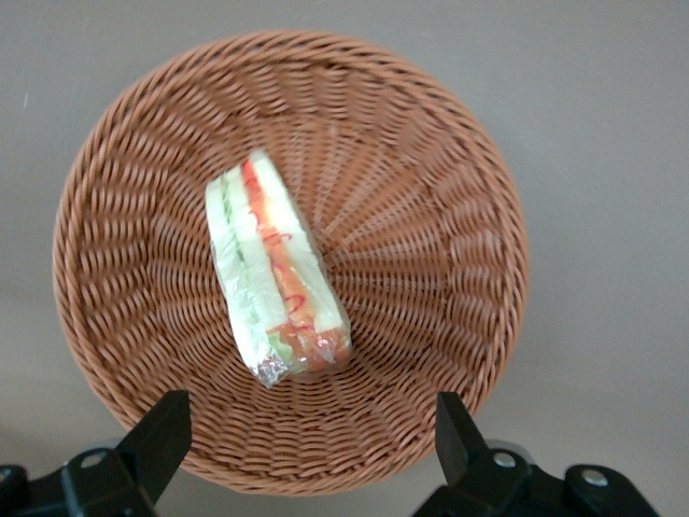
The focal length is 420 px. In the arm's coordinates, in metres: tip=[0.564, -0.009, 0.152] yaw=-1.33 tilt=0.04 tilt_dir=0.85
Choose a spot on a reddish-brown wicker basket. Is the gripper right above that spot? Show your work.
Reddish-brown wicker basket: pixel (398, 180)
Where the gripper would land: (322, 369)
Gap right in the image ≈ 0.046 m
Gap up in the image ≈ 0.093 m
Image right, in the arm's axes = (cos(yaw), sin(yaw)) = (cos(-1.33), sin(-1.33)) = (0.238, -0.971)
Image up, in the arm's axes = (-sin(yaw), cos(yaw)) = (0.971, 0.238)
Move = gap right × image right + gap up × image up = 0.046 × (0.238, -0.971) + 0.093 × (0.971, 0.238) = (0.101, -0.023) m
Goal = tip + move = (0.564, -0.009) + (0.101, -0.023) = (0.665, -0.032) m
Distance to move = √(0.101² + (-0.023)²) = 0.104 m
Lined up (within 0.02 m)? 0.104 ≥ 0.02, so no
